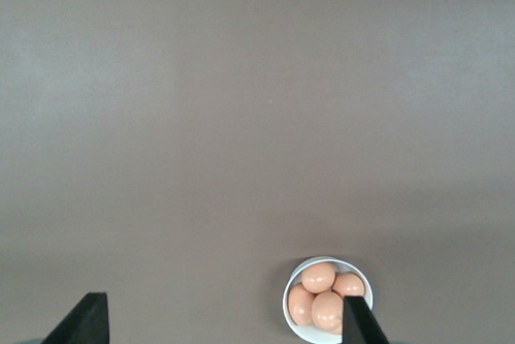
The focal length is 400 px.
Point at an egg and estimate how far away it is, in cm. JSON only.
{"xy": [318, 278], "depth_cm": 51.3}
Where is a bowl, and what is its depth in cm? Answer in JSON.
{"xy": [309, 333], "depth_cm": 52.5}
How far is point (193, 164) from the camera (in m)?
0.55
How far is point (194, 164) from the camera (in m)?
0.55
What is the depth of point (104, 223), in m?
0.55
